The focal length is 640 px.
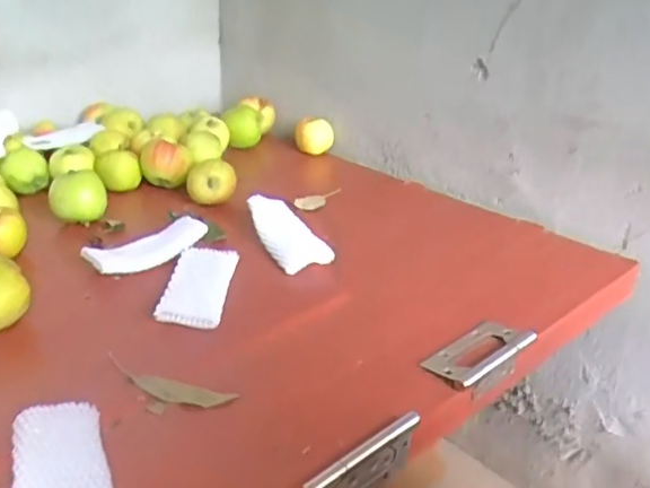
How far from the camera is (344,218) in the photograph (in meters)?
0.69

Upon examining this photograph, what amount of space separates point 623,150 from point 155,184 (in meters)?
0.56

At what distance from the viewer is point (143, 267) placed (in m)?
0.63

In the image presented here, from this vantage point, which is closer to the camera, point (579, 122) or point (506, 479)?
point (579, 122)

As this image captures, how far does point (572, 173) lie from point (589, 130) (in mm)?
48

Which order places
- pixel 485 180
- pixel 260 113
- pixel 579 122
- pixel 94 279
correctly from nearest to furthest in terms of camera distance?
pixel 94 279 → pixel 579 122 → pixel 485 180 → pixel 260 113

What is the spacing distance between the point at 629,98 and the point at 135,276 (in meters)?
0.52

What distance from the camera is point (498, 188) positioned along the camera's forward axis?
0.78m

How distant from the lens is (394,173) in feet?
3.05

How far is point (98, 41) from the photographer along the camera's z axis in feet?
3.77

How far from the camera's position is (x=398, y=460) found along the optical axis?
0.45 metres

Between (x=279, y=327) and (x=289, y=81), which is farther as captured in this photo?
(x=289, y=81)

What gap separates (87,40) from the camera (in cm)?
114.7

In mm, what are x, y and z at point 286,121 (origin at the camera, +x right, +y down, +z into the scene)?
(-70, -221, 1155)

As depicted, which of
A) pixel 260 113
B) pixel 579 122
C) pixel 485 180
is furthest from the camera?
pixel 260 113

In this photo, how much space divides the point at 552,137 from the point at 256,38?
0.59 meters

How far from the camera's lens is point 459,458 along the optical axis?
36.32 inches

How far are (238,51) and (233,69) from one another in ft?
0.16

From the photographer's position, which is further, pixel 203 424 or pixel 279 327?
pixel 279 327

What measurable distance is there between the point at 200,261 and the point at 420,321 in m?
0.22

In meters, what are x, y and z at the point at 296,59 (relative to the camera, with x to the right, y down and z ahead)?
(-0.048, -0.309, 1.072)

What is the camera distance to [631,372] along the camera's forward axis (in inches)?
28.34

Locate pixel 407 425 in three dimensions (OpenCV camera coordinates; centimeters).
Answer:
(5.7, 12.5, 44.4)
